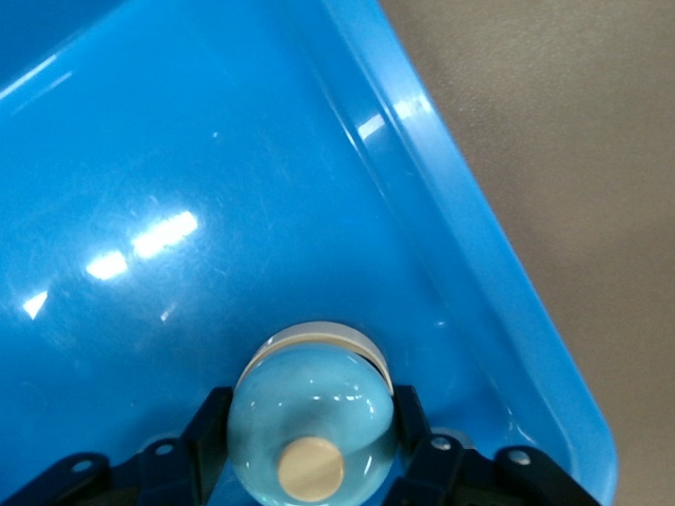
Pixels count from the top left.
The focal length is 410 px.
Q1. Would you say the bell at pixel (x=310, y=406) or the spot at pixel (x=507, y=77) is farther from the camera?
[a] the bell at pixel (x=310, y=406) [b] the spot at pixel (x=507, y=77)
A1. [b] the spot at pixel (x=507, y=77)

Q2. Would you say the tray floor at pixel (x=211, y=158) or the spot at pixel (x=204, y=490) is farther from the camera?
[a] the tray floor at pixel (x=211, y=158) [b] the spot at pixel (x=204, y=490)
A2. [a] the tray floor at pixel (x=211, y=158)

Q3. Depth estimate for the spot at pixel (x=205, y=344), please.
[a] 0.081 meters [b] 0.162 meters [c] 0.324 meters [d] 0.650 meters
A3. [b] 0.162 meters

